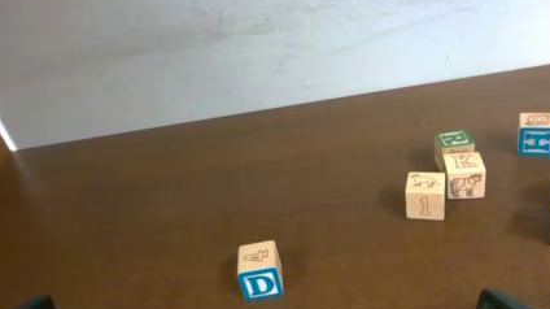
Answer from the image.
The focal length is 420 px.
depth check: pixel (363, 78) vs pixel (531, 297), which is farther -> Pixel (363, 78)
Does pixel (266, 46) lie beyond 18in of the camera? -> Yep
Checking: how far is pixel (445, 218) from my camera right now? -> 13.9in
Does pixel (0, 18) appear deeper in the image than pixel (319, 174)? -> Yep
